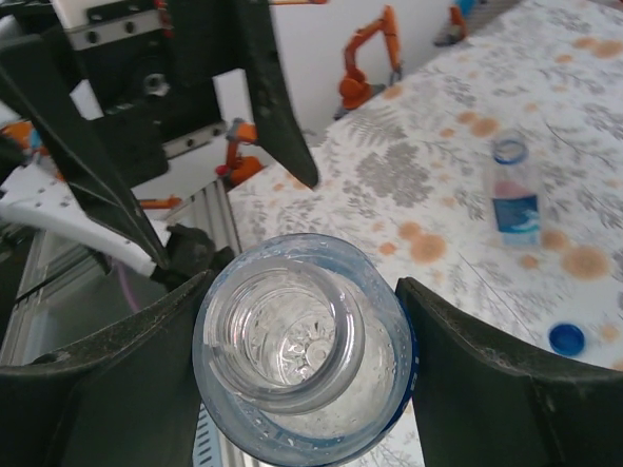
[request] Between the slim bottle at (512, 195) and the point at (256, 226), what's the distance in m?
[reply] 0.444 metres
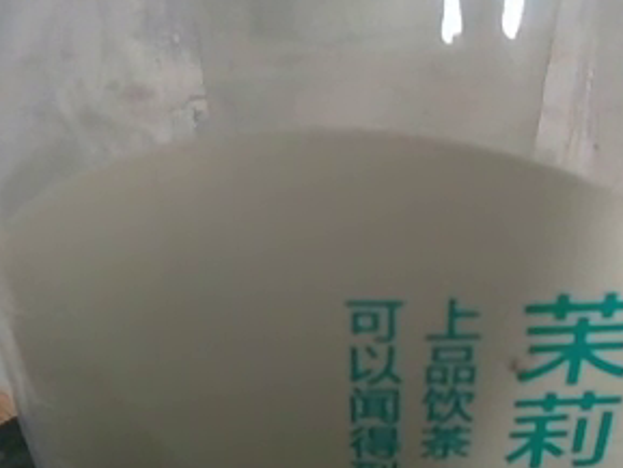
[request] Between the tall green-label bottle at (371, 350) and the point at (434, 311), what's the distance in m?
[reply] 0.004 metres
